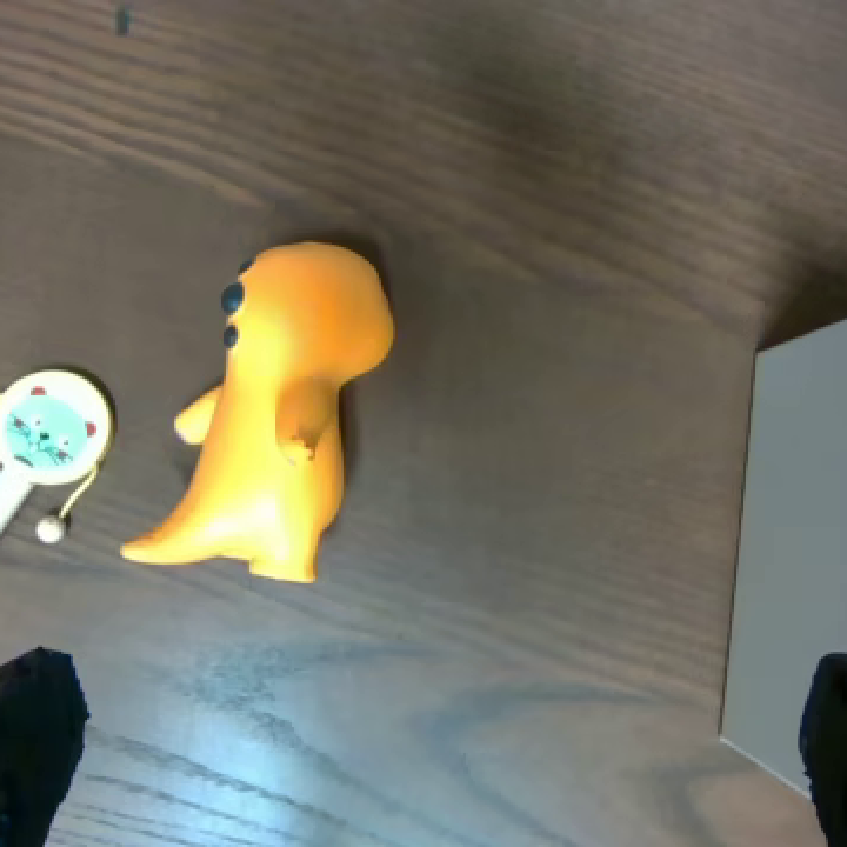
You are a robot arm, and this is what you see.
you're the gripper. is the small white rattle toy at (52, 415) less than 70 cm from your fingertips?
yes
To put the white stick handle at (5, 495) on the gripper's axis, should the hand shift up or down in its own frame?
down
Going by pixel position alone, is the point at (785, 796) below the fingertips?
yes
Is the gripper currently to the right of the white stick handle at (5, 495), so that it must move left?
yes
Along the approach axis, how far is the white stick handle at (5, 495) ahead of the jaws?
210 mm
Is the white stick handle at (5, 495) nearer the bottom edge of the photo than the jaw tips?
no
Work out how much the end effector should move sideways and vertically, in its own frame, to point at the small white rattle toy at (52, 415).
left by 167 mm, down by 72 mm
